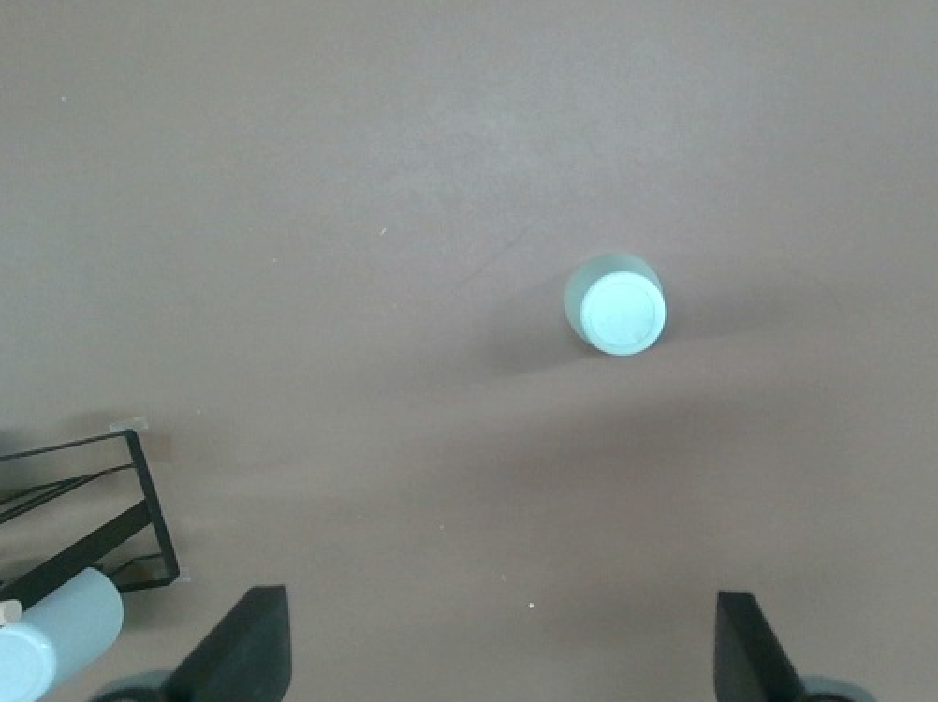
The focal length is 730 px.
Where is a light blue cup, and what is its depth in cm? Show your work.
Location: (4, 669)
Opposite edges: (23, 615), (59, 682)
Size in pixels = sqrt((59 - 23)^2 + (682 - 615)^2) = 76 px
Physical size ≈ 4.9 cm
Distance = focal length * physical size / size in pixels = 730 * 4.9 / 76 = 47.1 cm
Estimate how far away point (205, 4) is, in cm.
52.8
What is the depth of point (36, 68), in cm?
53.5
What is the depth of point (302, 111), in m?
0.54
